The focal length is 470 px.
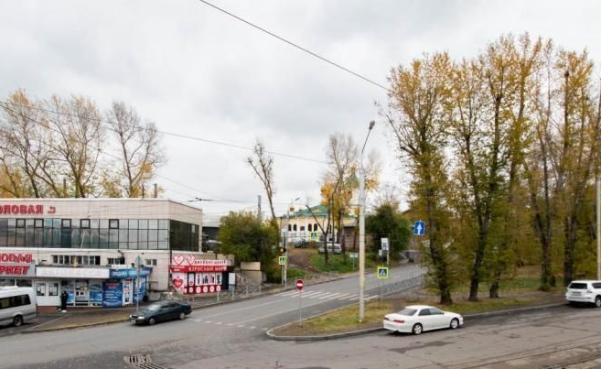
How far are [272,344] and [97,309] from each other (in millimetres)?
20831

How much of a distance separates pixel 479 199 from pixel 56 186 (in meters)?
42.0

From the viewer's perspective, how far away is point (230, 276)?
44.5m

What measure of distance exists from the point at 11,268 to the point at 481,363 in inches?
1368

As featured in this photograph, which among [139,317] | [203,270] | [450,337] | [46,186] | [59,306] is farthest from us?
[46,186]

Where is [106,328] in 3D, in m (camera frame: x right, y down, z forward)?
(-11.03, 8.20, 26.13)

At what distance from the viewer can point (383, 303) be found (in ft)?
97.6

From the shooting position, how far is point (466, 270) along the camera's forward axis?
89.7 ft

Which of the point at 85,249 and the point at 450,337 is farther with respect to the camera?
the point at 85,249

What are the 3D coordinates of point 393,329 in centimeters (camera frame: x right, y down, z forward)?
(395, 618, 1978)

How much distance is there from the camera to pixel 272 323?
83.8 ft

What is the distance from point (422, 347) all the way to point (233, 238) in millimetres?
34048

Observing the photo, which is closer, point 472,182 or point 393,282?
point 472,182

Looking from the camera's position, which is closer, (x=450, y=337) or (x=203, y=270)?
(x=450, y=337)

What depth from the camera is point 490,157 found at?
88.7ft

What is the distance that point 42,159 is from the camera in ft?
156

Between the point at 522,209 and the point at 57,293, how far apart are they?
35.8m

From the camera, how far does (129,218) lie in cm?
4040

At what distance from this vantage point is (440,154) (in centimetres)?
2727

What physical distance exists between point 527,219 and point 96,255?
1375 inches

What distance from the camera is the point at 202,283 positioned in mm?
41242

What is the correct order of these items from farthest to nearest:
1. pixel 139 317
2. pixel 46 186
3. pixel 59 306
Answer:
pixel 46 186
pixel 59 306
pixel 139 317

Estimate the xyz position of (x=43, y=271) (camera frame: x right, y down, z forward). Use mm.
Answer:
(-19454, 6632, 34883)
